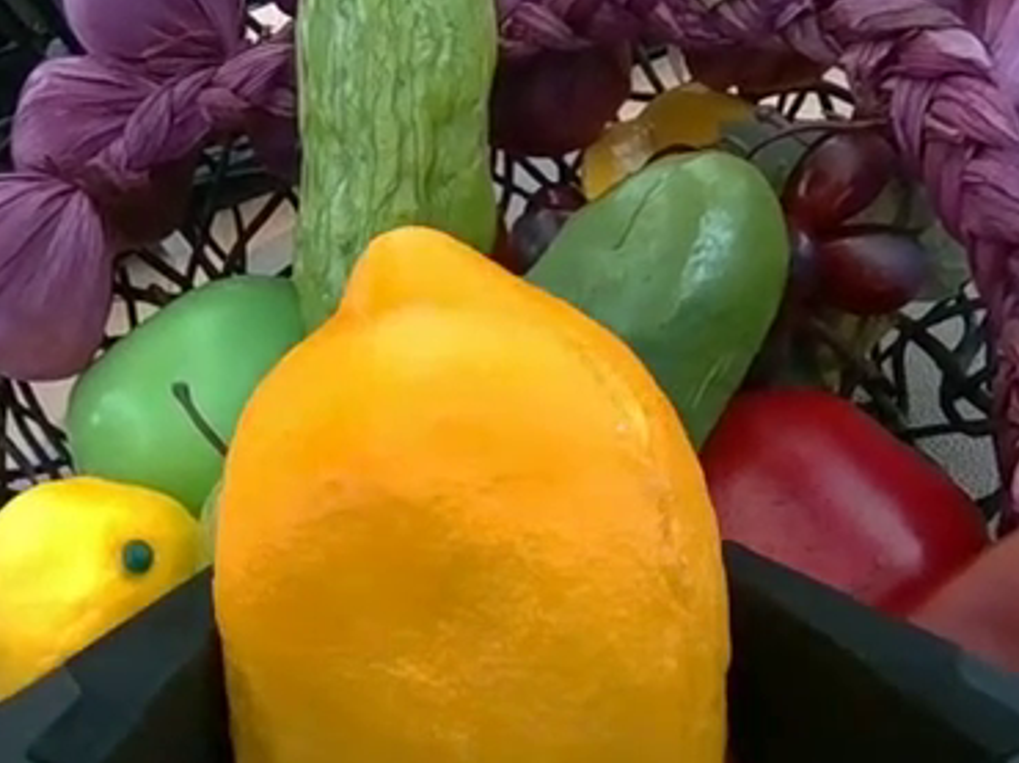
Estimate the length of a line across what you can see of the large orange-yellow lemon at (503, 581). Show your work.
True span: about 4.9 cm
Opposite edges: (213, 581), (725, 581)
Span in pixels = 725 - 213 = 512 px
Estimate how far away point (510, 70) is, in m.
0.226
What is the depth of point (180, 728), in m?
0.073
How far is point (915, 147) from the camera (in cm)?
16.0
